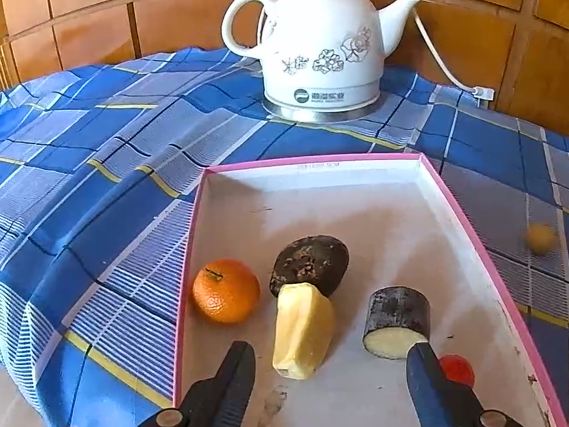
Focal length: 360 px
Prompt: In a list sorted by decreasing x-coordinate, would an object exactly at the image centre come after or before the red tomato at (455,368)?
Response: after

Prompt: Discarding the one that sits higher in the picture, which of the white kettle or the red tomato at (455,368) is kept?
Response: the red tomato

Prompt: To group a napkin with the red tomato at (455,368), which side of the photo, left or right, should it be placed on?
Response: right

Prompt: If the lens is focused on the white kettle, should I tell the photographer to turn the focus farther or nearer to sharpen the pale yellow chunk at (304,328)?
Response: nearer

